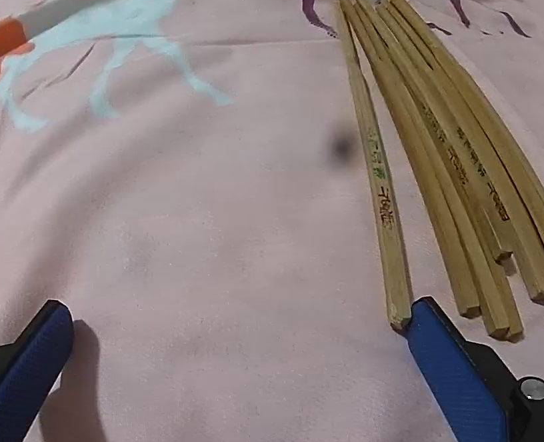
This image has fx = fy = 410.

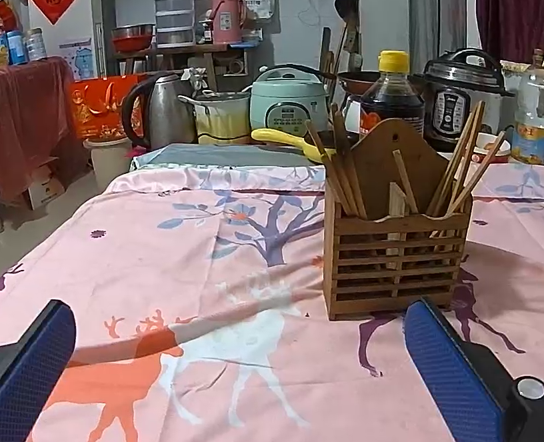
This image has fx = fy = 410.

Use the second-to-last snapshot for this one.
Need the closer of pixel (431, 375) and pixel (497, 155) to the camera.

Looks like pixel (431, 375).

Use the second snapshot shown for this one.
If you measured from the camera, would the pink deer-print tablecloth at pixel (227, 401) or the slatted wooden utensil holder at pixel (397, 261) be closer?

The pink deer-print tablecloth is nearer.

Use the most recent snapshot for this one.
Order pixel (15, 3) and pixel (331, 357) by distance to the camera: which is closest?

Pixel (331, 357) is the nearer one.

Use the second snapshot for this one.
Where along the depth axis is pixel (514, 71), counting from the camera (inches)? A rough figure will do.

About 39 in from the camera.

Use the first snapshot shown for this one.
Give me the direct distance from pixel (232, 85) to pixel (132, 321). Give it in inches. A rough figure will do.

5 in or so.

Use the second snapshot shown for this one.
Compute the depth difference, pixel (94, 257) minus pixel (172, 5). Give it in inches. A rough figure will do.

Just about -60 in.

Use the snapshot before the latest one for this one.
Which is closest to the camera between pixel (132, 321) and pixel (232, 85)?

The nearer one is pixel (132, 321).

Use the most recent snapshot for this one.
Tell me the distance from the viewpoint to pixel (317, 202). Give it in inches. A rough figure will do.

About 27 in from the camera.

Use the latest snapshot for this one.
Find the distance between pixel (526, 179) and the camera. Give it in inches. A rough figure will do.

Depth: 29 in.

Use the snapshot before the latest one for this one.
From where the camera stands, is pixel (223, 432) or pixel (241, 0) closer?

I'd say pixel (223, 432).

